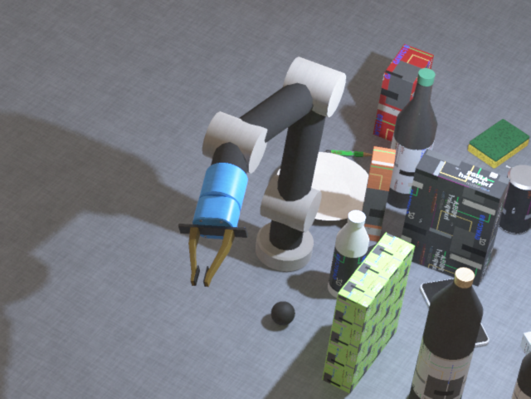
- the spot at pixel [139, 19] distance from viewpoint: 407 cm.
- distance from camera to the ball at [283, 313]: 346 cm.
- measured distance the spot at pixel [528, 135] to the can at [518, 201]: 30 cm.
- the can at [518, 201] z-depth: 366 cm.
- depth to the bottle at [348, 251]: 347 cm.
